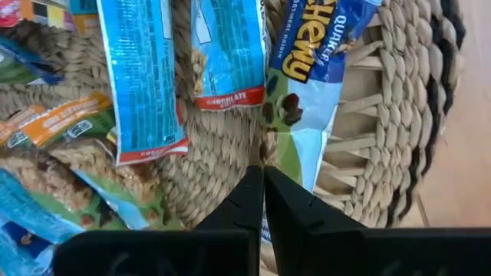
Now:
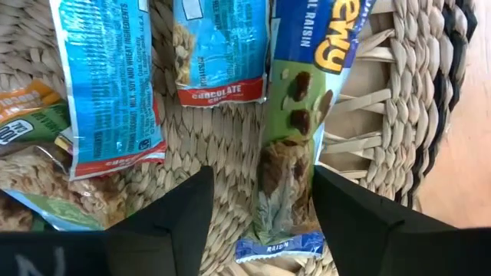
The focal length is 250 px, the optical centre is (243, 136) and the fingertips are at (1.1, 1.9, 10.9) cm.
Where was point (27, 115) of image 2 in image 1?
[89, 116]
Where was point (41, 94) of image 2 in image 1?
[98, 101]
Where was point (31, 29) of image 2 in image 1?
[93, 53]
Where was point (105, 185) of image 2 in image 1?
[141, 170]
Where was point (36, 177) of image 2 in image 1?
[94, 162]
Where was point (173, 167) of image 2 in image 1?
[194, 159]
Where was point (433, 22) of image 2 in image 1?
[421, 32]
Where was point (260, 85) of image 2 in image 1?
[261, 92]
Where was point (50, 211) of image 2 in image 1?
[103, 189]
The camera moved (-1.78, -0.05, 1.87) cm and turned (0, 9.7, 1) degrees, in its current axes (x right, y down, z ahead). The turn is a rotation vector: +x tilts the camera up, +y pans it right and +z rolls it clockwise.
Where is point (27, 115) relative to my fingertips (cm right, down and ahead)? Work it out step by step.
In image 1: (89, 116)
Lens distortion: small
With the camera's turn undone = (89, 116) rotated by (0, -9.7, -1) degrees = (23, 117)
Disparity in x = 23 − 27 = -4 px, too small to triangulate
Depth by eye ≈ 8.9 cm
Right of the camera = (x − centre x) × depth ÷ focal length = (27 − 243) × 8.9 ÷ 250 = -7.7 cm
Down from the camera = (y − centre y) × depth ÷ focal length = (115 − 136) × 8.9 ÷ 250 = -0.7 cm
From the fingertips = (right, down, depth) − fingertips = (-7.7, -0.7, 8.9) − (1.1, 1.9, 10.9) = (-8.8, -2.6, -2.0) cm
Between the fingers? no
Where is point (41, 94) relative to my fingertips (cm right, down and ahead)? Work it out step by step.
In image 1: (98, 101)
Lens distortion: small
With the camera's turn undone = (98, 101) rotated by (0, -9.7, -1) degrees = (34, 100)
Disparity in x = 34 − 41 = -7 px, too small to triangulate
Depth by eye ≈ 9.5 cm
Right of the camera = (x − centre x) × depth ÷ focal length = (41 − 243) × 9.5 ÷ 250 = -7.7 cm
Down from the camera = (y − centre y) × depth ÷ focal length = (94 − 136) × 9.5 ÷ 250 = -1.6 cm
From the fingertips = (right, down, depth) − fingertips = (-7.7, -1.6, 9.5) − (1.1, 1.9, 10.9) = (-8.8, -3.5, -1.4) cm
Between the fingers? no
